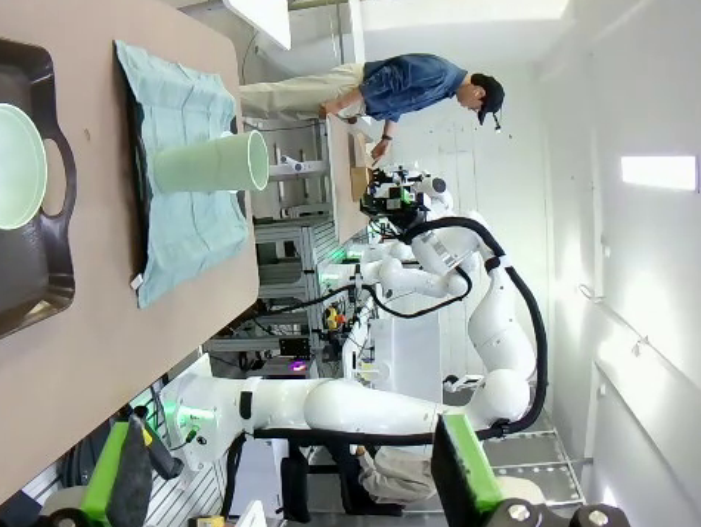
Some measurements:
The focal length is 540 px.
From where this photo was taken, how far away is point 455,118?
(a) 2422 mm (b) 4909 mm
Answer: (b) 4909 mm
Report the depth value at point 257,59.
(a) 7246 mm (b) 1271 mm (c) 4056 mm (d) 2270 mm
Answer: (c) 4056 mm
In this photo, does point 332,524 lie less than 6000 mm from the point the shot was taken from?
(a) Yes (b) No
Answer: (a) Yes
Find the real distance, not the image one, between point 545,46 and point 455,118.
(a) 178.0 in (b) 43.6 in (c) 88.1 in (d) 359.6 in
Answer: (b) 43.6 in
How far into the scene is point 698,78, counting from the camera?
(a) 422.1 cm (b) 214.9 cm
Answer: (b) 214.9 cm
